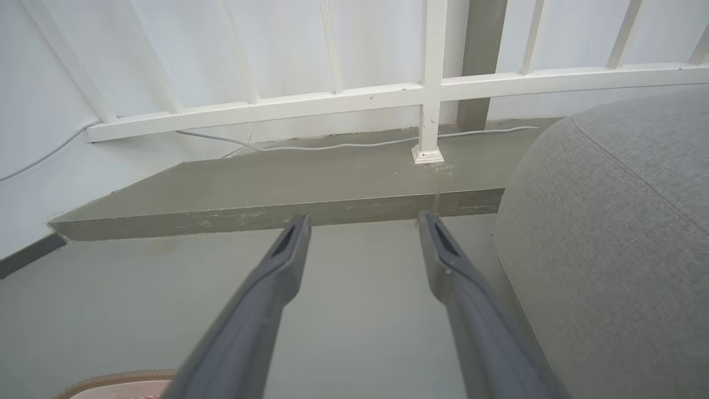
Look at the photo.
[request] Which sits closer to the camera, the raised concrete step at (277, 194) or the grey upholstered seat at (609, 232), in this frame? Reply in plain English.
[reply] Of the raised concrete step at (277, 194) and the grey upholstered seat at (609, 232), the one in front from the camera's view is the grey upholstered seat.
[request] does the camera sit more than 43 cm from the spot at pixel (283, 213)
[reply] Yes
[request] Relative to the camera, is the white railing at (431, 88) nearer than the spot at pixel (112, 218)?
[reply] Yes
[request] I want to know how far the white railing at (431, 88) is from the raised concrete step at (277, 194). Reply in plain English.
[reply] The white railing at (431, 88) and the raised concrete step at (277, 194) are 43.0 cm apart.
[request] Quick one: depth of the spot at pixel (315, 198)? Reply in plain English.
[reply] From where the picture was taken, the spot at pixel (315, 198) is about 63.3 cm away.
